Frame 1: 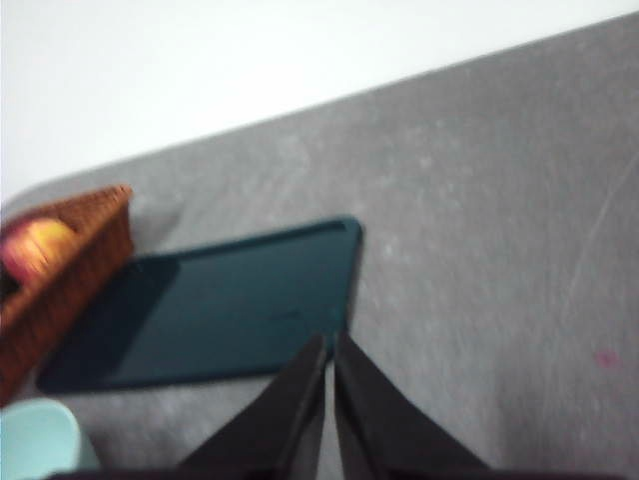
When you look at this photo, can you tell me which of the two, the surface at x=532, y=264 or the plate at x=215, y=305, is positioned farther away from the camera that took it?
plate at x=215, y=305

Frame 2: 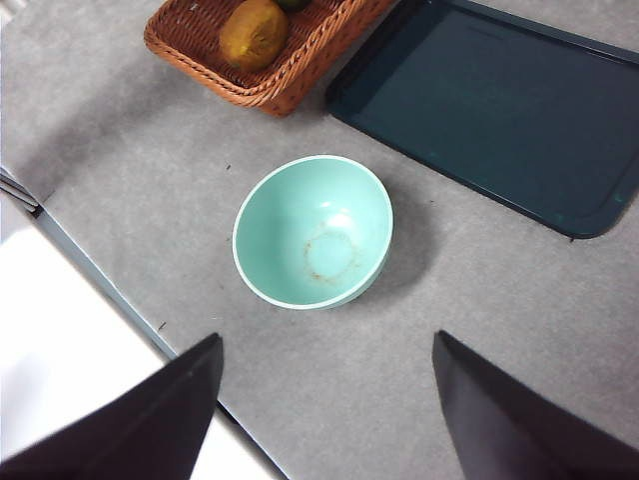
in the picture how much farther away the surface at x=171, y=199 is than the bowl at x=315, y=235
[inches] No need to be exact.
2

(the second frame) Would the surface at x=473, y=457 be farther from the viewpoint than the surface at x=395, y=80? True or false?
False

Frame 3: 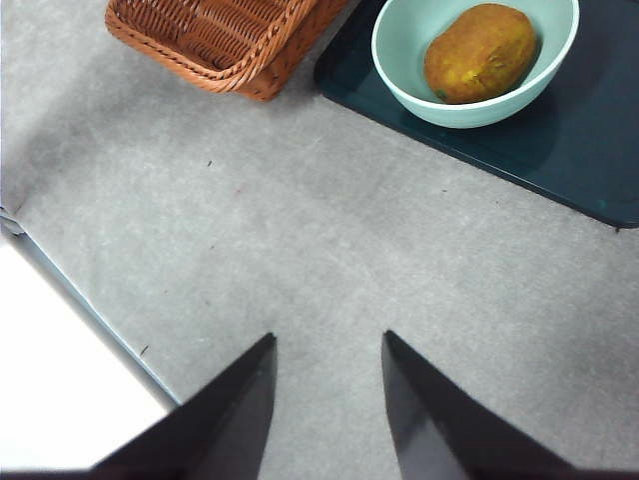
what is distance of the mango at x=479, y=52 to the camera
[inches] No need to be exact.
11

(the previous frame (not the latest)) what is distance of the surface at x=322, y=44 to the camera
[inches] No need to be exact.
15

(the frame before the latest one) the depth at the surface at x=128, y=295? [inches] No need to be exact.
16

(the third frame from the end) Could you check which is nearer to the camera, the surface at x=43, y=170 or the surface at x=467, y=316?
surface at x=467, y=316

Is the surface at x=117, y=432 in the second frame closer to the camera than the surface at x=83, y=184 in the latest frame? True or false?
True

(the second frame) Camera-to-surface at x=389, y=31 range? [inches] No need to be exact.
17

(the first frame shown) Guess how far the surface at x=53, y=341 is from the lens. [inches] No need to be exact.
16

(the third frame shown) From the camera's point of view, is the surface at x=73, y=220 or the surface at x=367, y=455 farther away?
surface at x=73, y=220

